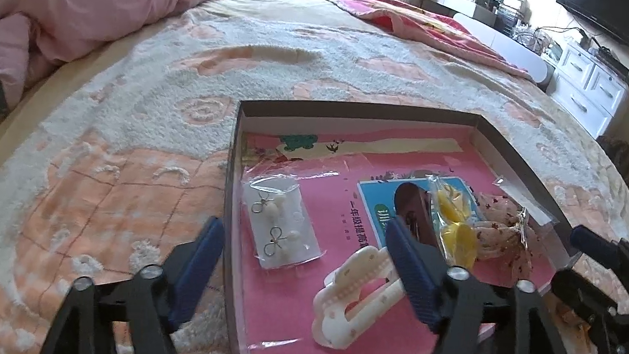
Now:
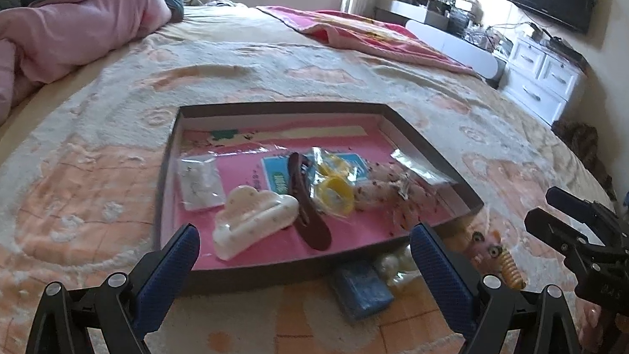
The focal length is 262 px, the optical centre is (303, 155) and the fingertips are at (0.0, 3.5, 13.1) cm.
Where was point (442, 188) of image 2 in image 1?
[549, 230]
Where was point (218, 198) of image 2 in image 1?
[310, 250]
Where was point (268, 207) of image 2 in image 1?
[395, 276]
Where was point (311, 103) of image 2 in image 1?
[399, 107]
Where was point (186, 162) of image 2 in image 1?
[259, 190]
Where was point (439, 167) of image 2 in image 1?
[540, 200]
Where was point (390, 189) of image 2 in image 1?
[512, 235]
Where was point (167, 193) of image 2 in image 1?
[234, 239]
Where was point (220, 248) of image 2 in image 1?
[329, 344]
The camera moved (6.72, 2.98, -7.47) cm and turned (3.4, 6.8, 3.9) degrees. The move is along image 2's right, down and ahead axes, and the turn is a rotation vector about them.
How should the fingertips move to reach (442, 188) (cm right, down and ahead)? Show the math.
In image 1: (549, 230)
Lens distortion: too large to triangulate
Depth ≈ 26.2 cm
Right of the camera ≈ 15.6 cm
Down from the camera ≈ 3.7 cm
From the fingertips = (right, down, depth) − fingertips = (15.6, 3.7, 26.2) − (0.0, 3.5, 13.1) = (15.6, 0.2, 13.1) cm
Between the fingers? no
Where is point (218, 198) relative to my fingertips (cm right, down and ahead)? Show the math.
In image 1: (310, 250)
Lens distortion: small
Corrected for the turn = (310, 250) rotated by (-3.4, -6.8, -3.9) degrees = (286, 269)
Disparity in y = 269 − 198 = 71 px
Pixels from centre = 269 − 155 = 114 px
Depth = (focal length × move down − pixels from centre × move ahead) ÷ disparity = (262 × 2.98 − 114 × (-7.47)) ÷ 71 = (780.76 − (-851.58)) ÷ 71 = 1632.34 ÷ 71 = 23.0 cm
Right of the camera ≈ -7.8 cm
Down from the camera ≈ 3.9 cm
From the fingertips = (right, down, depth) − fingertips = (-7.8, 3.9, 23.0) − (0.0, 3.5, 13.1) = (-7.8, 0.4, 9.9) cm
Between the fingers? no
